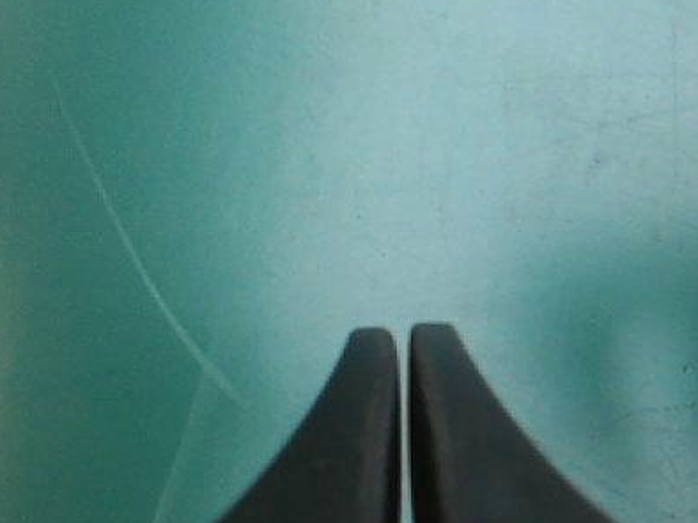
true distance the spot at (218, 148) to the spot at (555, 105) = 12.7 cm
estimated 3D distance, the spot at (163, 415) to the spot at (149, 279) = 4.4 cm
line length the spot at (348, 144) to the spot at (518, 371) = 10.0 cm
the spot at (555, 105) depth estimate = 32.4 cm
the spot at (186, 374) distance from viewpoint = 29.4 cm
